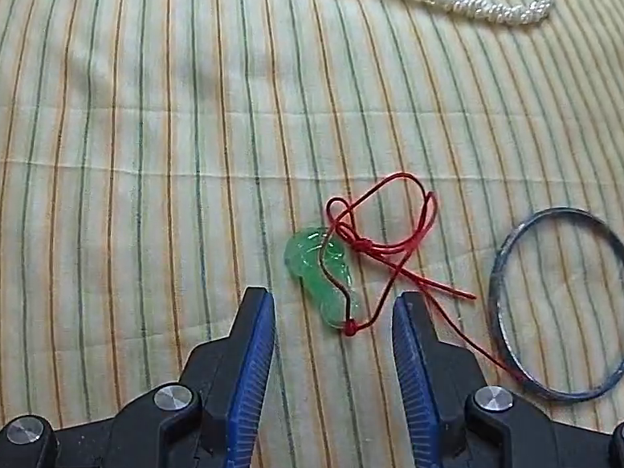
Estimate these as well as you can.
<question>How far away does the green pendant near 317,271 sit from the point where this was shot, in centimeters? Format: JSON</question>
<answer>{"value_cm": 14.2}</answer>
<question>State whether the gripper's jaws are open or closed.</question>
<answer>Open</answer>
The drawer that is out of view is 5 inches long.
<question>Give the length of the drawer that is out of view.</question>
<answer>5 inches</answer>
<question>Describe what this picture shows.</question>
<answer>A black and blue two-fingered gripper is over a striped cloth on which lie a green pendant with a red cord, a dark bluish ring-shaped bangle and part of a string of white beads.</answer>
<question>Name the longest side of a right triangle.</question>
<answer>The hypotenuse</answer>
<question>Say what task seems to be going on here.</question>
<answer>The gripper seems to be about to pick up the green pendant.</answer>
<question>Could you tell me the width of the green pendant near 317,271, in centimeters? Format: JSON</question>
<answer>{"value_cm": 1.6}</answer>
